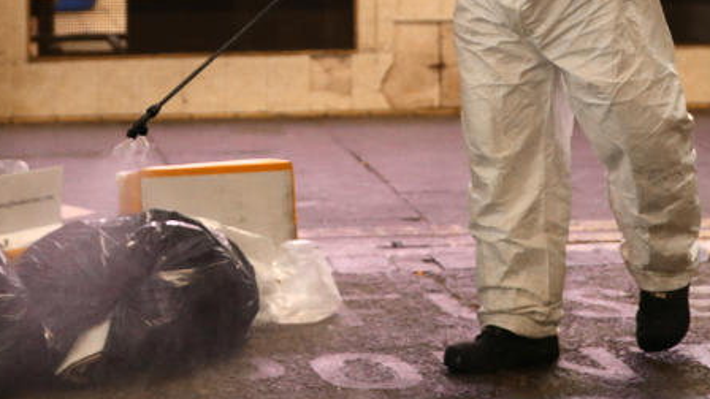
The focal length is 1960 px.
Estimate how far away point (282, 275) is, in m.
5.41
